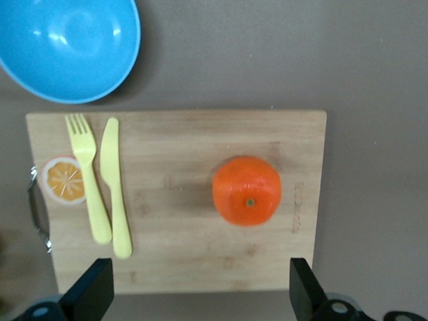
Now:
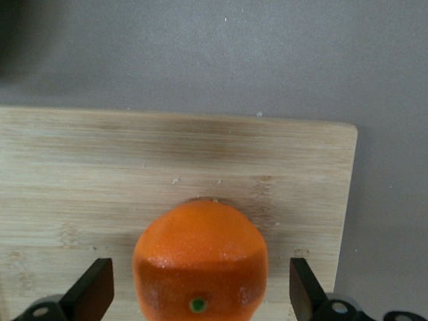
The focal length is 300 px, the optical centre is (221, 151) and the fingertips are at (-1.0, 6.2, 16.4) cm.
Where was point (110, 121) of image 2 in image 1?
[191, 116]
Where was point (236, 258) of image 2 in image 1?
[266, 182]
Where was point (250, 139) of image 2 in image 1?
[268, 122]
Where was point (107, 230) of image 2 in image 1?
[189, 177]
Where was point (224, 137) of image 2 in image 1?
[253, 122]
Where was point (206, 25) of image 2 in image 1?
[240, 59]
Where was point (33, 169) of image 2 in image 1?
[149, 145]
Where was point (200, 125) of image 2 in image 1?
[240, 115]
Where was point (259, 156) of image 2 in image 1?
[273, 131]
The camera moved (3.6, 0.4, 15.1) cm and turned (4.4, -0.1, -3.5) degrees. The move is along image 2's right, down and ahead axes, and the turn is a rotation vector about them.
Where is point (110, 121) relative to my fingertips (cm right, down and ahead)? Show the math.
Same point in image 1: (191, 116)
Lens distortion: small
With the camera's turn undone = (191, 116) rotated by (-4.4, 0.1, 3.5) degrees = (193, 137)
Disparity in x = 193 - 110 = 83 px
Pixels from centre = 193 - 221 = -28 px
Depth = (focal length · move right - pixels from centre · move ahead) / disparity = (300 · 3.6 - (-28) · 15.1) / 83 = (1080 - (-422.8)) / 83 = 1502.8 / 83 = 18.1 cm
Right of the camera = (x - centre x) · depth / focal length = (110 - 221) · 18.1 / 300 = -6.7 cm
Down from the camera = (y - centre y) · depth / focal length = (121 - 151) · 18.1 / 300 = -1.8 cm
From the fingertips = (right, down, depth) - fingertips = (-6.7, -1.8, 18.1) - (-1.0, 6.2, 16.4) = (-5.7, -8.0, 1.7) cm
Between the fingers? no
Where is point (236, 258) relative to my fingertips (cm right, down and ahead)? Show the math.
Same point in image 1: (266, 182)
Lens distortion: small
With the camera's turn undone = (266, 182) rotated by (-4.4, 0.1, 3.5) degrees = (264, 208)
Disparity in y = 208 - 258 = -50 px
Pixels from centre = 208 - 151 = 57 px
Depth = (focal length · move down - pixels from centre · move ahead) / disparity = (300 · 0.4 - 57 · 15.1) / (-50) = (120 - 860.7) / (-50) = -740.7 / (-50) = 14.8 cm
Right of the camera = (x - centre x) · depth / focal length = (236 - 221) · 14.8 / 300 = 0.7 cm
Down from the camera = (y - centre y) · depth / focal length = (258 - 151) · 14.8 / 300 = 5.3 cm
From the fingertips = (right, down, depth) - fingertips = (0.7, 5.3, 14.8) - (-1.0, 6.2, 16.4) = (1.7, -0.9, -1.6) cm
Between the fingers? maybe
